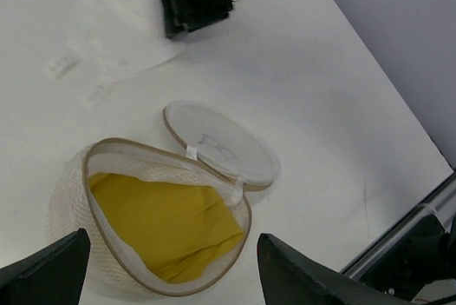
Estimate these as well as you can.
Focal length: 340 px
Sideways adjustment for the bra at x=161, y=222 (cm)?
That's 1.9 cm left.
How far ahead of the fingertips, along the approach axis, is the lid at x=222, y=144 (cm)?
I'd say 25.5 cm.
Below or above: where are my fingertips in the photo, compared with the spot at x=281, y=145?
In the photo, the fingertips are below the spot at x=281, y=145.
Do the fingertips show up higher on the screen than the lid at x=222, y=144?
No.
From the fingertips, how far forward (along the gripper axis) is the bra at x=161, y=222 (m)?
0.107 m forward.
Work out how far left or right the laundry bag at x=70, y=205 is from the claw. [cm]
My estimate is 8.6 cm left.
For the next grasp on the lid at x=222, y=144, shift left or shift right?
For the lid at x=222, y=144, it's right.
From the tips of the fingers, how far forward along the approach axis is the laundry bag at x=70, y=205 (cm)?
8.3 cm along the approach axis.
